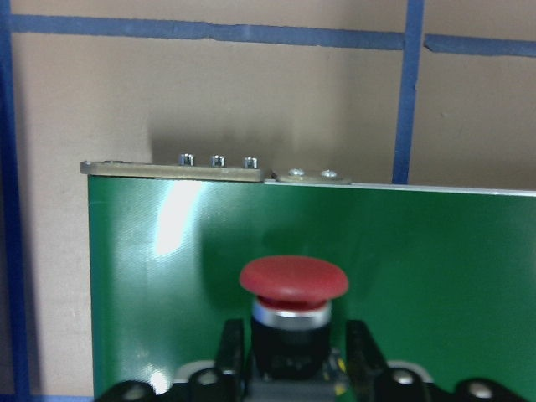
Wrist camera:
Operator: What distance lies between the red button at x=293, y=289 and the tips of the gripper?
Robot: 0.035 m
